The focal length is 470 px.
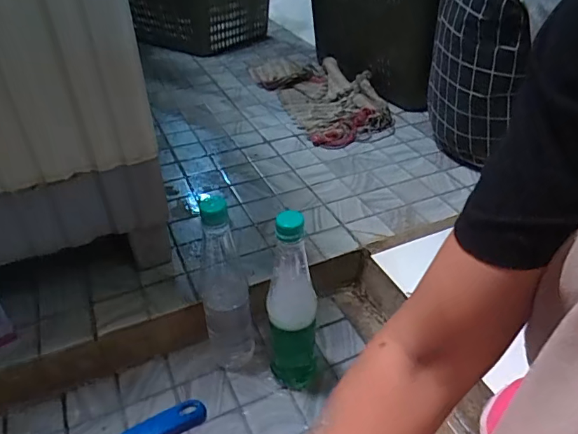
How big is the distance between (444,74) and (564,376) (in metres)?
0.734

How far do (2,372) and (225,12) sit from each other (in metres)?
1.226

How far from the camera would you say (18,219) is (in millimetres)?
576

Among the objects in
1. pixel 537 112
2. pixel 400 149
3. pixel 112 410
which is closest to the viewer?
pixel 537 112

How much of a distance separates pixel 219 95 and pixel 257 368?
31.92 inches

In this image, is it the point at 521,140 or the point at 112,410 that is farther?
the point at 112,410

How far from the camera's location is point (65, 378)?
2.041ft

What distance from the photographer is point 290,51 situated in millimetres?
1519

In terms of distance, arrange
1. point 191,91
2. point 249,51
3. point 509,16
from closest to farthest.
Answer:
point 509,16, point 191,91, point 249,51

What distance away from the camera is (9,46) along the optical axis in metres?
0.524

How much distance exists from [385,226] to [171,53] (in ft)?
3.665

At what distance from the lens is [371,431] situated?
11.91 inches

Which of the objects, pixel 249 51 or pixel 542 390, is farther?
pixel 249 51

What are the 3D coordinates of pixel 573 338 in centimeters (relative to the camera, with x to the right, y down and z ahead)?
(13.5, 5.8, 21.5)

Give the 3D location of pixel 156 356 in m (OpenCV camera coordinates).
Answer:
(-0.183, 0.193, 0.656)

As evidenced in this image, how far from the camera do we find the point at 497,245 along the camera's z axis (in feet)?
0.817

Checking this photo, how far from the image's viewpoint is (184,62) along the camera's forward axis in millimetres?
1497

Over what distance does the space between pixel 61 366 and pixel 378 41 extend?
0.899 m

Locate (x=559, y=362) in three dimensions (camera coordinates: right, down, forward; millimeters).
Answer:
(133, 71, 223)

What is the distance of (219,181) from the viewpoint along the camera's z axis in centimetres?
91.5

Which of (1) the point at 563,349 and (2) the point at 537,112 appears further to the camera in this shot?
(2) the point at 537,112

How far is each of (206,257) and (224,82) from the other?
76.1 cm

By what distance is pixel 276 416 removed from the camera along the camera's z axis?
58.7 centimetres
